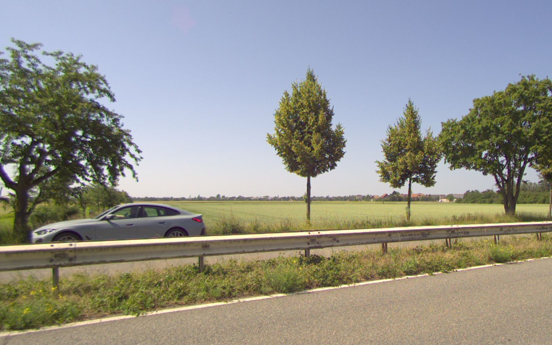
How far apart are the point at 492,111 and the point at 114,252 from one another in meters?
35.1

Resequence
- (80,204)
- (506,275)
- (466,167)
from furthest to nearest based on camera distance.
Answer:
(80,204) > (466,167) > (506,275)

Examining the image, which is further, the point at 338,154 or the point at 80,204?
the point at 80,204

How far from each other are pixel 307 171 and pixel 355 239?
1609 cm

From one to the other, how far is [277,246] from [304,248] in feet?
2.06

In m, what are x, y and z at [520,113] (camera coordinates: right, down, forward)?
(20.52, -4.77, 29.89)

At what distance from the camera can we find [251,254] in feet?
23.9

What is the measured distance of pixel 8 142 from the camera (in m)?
16.4

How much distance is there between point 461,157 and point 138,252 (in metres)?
31.7

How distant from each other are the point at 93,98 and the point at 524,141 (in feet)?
96.6

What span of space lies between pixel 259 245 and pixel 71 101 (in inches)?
504

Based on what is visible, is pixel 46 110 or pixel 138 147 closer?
pixel 46 110

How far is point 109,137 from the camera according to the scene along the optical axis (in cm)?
1594

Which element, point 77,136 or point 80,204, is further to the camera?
point 80,204

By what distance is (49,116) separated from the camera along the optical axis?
1463 cm

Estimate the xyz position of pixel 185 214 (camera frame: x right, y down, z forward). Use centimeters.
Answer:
(-283, 129, 1199)

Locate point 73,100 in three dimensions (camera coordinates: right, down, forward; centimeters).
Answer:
(-776, -265, 1513)

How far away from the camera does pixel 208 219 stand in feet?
40.1

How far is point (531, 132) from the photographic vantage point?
2796cm

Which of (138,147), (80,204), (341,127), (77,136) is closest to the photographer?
(77,136)

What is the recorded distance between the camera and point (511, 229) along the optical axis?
32.0 feet

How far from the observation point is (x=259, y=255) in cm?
747

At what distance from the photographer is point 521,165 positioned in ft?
102
